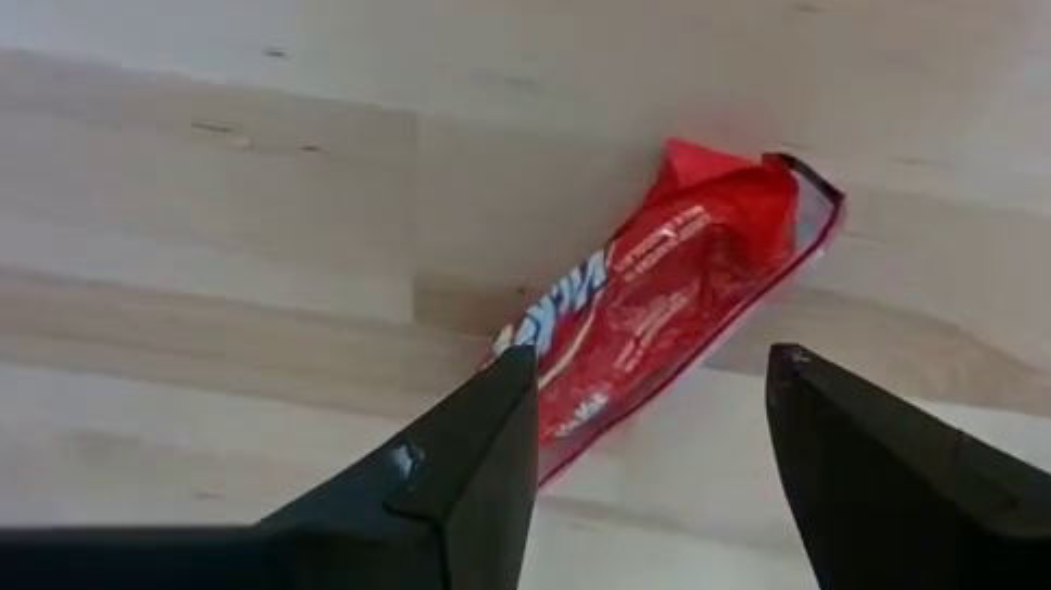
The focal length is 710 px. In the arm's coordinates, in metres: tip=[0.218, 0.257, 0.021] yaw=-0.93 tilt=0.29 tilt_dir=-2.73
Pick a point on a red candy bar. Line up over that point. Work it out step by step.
Red candy bar: pixel (665, 302)
Spot straight below the gripper: (670, 333)
Gap right in the picture ≈ -0.002 m
Gap up in the picture ≈ 0.006 m
Picture right, in the arm's axes = (cos(yaw), sin(yaw)) = (cos(-0.93), sin(-0.93)) = (0.598, -0.802)
Picture up, in the arm's axes = (-sin(yaw), cos(yaw)) = (0.802, 0.598)
Move = gap right × picture right + gap up × picture up = -0.002 × (0.598, -0.802) + 0.006 × (0.802, 0.598) = (0.004, 0.005) m
Target = tip + move = (0.218, 0.257) + (0.004, 0.005) = (0.222, 0.262) m
Distance to move = √(0.004² + 0.005²) = 0.006 m
Already lined up (within 0.02 m)? 0.006 < 0.02, so yes
